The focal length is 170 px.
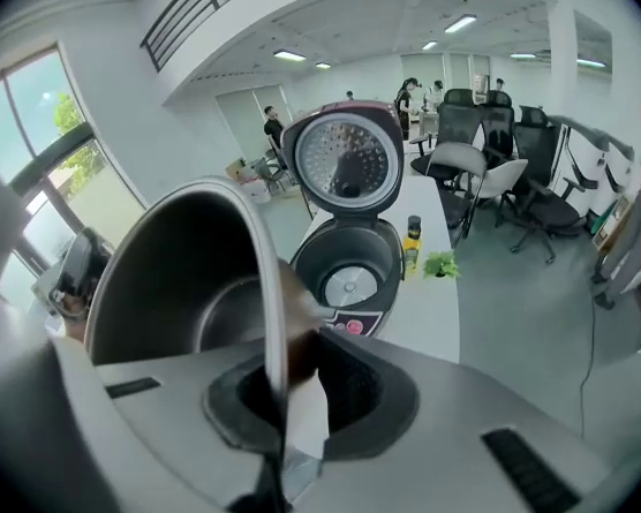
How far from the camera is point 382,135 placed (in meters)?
0.274

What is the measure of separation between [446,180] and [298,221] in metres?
1.893

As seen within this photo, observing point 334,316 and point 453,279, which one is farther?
point 453,279

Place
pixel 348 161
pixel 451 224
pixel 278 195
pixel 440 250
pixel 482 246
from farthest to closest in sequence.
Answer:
1. pixel 278 195
2. pixel 482 246
3. pixel 451 224
4. pixel 440 250
5. pixel 348 161

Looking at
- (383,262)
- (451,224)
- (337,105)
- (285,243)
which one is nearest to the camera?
(337,105)

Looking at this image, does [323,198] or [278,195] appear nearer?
[323,198]

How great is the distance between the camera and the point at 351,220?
1.577 feet

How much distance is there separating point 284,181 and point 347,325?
406.9 centimetres

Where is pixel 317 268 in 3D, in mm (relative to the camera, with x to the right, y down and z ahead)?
(-8, 34, 505)

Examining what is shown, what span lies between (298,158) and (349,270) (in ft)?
1.142

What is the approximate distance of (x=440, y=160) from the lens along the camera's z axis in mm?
1086

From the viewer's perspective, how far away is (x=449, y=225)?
1005 millimetres

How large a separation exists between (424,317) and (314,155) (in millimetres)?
508

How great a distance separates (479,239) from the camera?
4.146 feet

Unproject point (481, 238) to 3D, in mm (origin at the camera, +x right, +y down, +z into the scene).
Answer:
(1486, -152, 1261)

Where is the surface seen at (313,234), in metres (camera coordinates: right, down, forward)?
(-0.021, -0.062, 0.491)

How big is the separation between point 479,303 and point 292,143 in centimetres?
148.4

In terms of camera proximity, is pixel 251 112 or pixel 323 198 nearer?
pixel 323 198

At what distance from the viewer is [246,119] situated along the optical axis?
3.446m

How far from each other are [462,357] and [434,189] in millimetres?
1029

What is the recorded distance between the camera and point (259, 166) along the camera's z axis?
3.538 metres

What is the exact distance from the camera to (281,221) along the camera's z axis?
8.478 ft

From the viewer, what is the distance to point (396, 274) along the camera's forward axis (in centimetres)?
32.9
